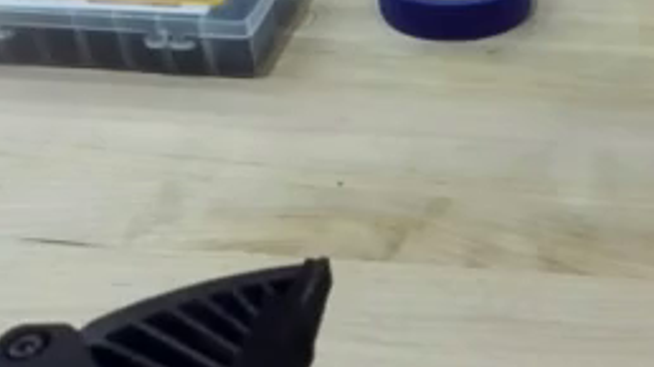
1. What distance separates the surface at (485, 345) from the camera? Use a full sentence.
In this image, the depth of the surface at (485, 345) is roughly 367 mm.
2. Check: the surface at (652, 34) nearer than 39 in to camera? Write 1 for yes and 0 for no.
1
